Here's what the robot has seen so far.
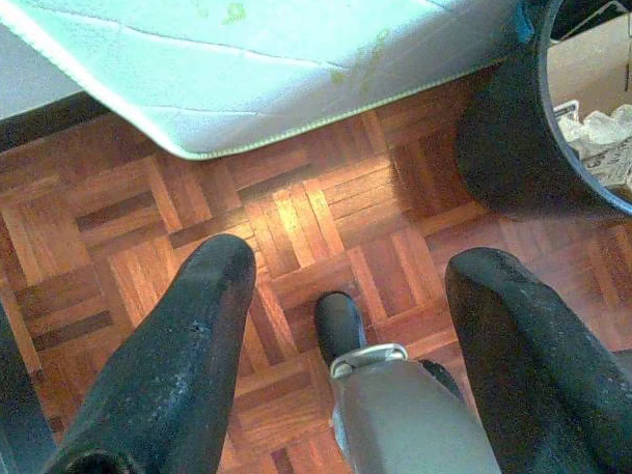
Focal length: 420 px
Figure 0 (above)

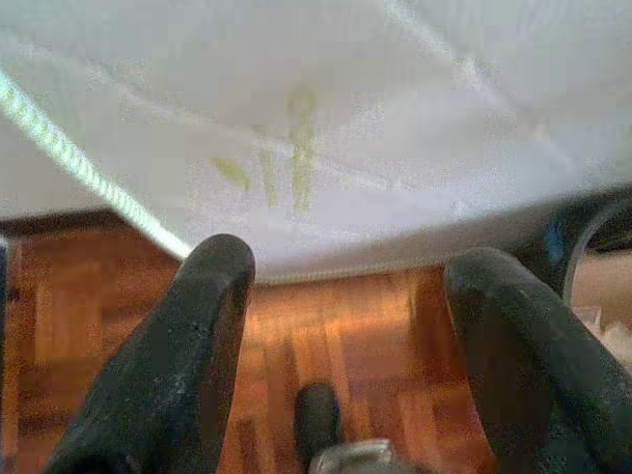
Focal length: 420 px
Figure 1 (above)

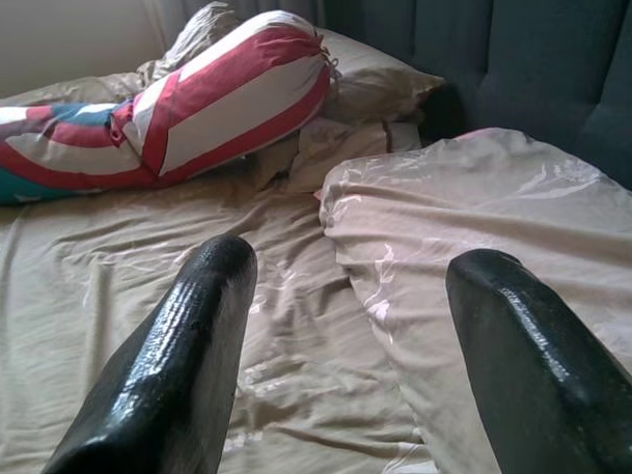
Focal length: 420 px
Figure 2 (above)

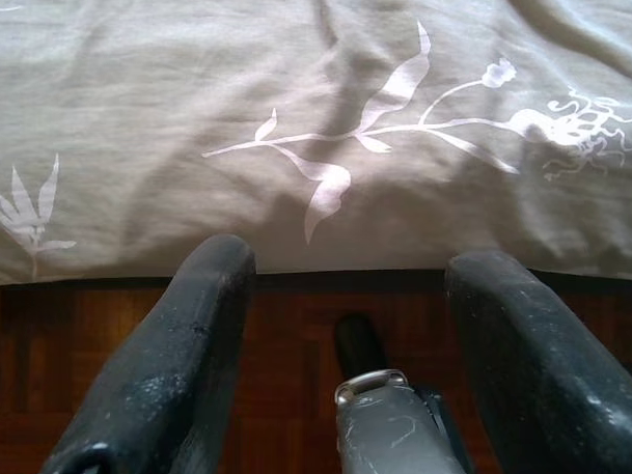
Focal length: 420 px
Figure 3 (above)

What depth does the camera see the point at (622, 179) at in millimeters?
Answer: 248 mm
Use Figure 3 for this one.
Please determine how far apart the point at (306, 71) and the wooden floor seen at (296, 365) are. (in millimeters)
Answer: 568 mm
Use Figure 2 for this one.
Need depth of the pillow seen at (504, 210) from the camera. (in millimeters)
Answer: 525 mm
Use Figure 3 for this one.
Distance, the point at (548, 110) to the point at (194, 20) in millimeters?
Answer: 220 mm
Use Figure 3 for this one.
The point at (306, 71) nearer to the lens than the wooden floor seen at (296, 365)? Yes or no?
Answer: Yes
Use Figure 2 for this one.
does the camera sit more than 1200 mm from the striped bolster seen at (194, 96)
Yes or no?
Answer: No
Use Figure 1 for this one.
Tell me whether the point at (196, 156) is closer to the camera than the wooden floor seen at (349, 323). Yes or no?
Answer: Yes
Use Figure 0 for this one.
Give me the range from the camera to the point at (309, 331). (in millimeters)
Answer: 649 mm
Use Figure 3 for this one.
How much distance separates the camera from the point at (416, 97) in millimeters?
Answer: 246 mm
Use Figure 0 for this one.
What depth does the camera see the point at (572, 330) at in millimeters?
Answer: 66 mm
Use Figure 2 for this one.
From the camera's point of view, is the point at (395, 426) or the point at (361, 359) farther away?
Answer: The point at (361, 359)
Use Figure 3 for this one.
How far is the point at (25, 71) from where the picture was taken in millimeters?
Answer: 260 mm
